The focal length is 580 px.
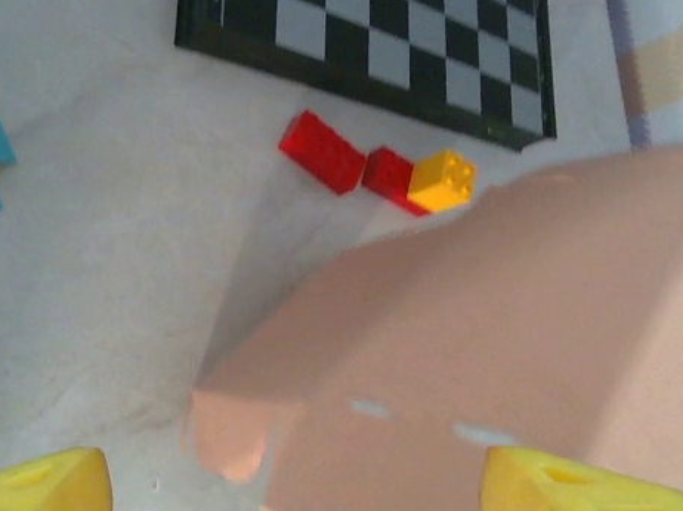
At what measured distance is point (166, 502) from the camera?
342 millimetres

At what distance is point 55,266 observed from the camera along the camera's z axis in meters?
0.327

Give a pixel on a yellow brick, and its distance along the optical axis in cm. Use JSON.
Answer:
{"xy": [442, 179], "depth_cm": 44.0}

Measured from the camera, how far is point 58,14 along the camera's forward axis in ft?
1.153

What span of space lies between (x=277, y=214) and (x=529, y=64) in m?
0.300

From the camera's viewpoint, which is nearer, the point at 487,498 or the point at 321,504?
the point at 487,498

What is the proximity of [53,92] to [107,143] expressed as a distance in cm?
4.4

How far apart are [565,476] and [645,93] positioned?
826 mm

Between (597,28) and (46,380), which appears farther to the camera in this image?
(597,28)

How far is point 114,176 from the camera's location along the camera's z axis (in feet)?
1.167

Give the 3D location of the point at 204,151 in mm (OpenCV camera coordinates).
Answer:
(-95, -72, 394)

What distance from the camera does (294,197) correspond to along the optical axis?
0.431 m

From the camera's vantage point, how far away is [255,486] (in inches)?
14.85

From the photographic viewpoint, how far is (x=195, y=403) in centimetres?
34.5

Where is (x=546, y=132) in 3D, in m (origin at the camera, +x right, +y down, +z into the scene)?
(0.188, -0.114, 0.554)

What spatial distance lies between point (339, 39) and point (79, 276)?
0.820 feet

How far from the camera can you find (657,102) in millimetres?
773

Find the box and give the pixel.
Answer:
[535, 346]
